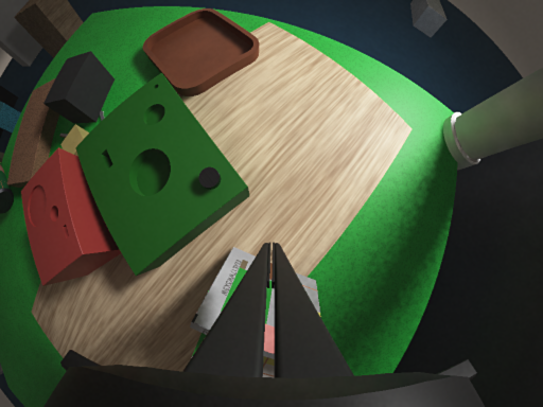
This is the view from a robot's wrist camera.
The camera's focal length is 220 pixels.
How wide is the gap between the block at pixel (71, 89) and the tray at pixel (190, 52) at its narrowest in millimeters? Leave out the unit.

60

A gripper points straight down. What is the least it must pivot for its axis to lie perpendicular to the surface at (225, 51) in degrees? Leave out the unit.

0

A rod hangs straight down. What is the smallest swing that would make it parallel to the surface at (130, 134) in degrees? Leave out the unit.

90

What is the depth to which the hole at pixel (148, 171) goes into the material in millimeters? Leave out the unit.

14

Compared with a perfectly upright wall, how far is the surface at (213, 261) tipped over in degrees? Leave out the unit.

90

